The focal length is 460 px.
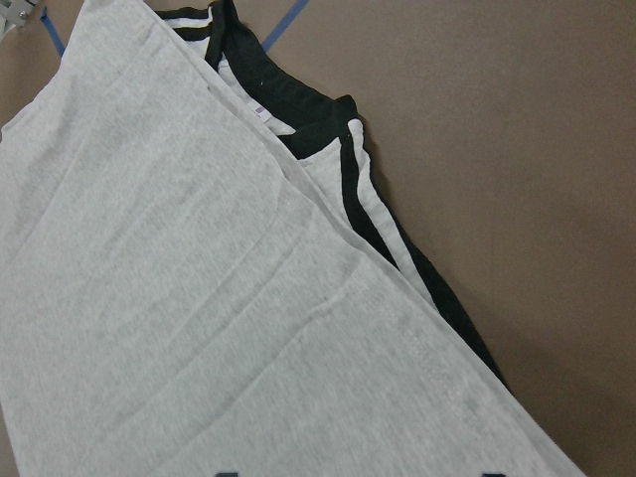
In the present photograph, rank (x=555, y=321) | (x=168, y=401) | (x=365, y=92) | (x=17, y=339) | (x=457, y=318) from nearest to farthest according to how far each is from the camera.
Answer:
(x=555, y=321)
(x=457, y=318)
(x=365, y=92)
(x=168, y=401)
(x=17, y=339)

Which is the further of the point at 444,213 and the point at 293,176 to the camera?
the point at 293,176

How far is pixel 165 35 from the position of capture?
0.40 meters

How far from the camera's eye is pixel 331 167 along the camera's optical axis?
0.28 m

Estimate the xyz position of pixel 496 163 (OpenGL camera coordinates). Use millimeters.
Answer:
(89, 37, -232)

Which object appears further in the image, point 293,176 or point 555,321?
point 293,176

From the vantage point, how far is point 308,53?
317 millimetres

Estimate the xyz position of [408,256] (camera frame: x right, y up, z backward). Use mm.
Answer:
(47, -11, -243)

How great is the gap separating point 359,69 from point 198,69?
14.9 centimetres

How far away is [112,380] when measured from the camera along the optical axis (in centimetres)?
33.8

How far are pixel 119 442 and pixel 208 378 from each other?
0.09 meters

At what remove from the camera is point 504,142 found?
0.23 m

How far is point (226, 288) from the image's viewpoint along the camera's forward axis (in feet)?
0.99

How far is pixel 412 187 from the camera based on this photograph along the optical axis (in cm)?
25.3

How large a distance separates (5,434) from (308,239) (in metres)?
0.33

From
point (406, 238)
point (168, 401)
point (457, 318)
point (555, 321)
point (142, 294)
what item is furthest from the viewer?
point (142, 294)

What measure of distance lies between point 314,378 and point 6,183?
40.9 centimetres

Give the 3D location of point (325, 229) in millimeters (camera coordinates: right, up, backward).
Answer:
(4, 5, -273)

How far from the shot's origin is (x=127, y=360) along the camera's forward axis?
335mm

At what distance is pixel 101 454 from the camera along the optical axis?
1.067 ft

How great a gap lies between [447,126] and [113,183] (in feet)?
0.93

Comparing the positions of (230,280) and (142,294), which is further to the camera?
(142,294)

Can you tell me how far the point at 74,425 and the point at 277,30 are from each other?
1.097 ft
